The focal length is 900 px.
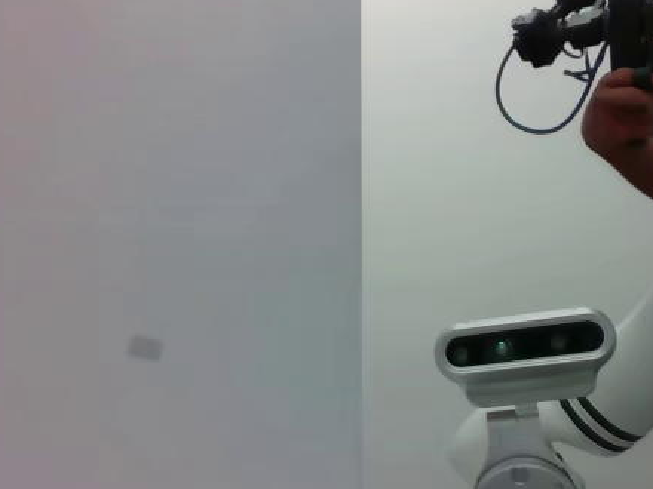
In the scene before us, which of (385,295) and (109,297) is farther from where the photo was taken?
(385,295)

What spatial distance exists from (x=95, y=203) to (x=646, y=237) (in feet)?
2.18

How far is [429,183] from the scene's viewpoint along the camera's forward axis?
111.5cm

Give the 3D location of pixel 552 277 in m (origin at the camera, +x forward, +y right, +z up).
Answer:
(1.104, 0.279, -0.041)

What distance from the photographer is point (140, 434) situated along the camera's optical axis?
0.85 m

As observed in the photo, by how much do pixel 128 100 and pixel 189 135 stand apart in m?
0.07

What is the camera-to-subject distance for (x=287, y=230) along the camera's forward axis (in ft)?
2.91

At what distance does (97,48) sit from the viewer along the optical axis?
2.911 feet

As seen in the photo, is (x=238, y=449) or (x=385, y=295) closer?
(x=238, y=449)

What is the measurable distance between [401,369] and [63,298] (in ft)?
1.32

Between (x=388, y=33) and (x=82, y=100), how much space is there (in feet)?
1.34

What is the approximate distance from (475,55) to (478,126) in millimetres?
88

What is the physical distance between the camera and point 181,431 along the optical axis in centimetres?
85.8

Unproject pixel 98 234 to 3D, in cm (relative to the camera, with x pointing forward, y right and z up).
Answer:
(86.8, -21.4, 0.9)

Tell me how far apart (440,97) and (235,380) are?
0.46m

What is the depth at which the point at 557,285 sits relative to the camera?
1.10m

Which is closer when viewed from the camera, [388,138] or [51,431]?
[51,431]

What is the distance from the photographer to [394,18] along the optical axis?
3.678ft

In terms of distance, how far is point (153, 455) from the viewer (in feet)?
2.80

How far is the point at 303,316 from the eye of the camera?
0.88 meters

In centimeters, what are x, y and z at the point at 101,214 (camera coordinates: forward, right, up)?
(87.0, -21.1, 2.8)
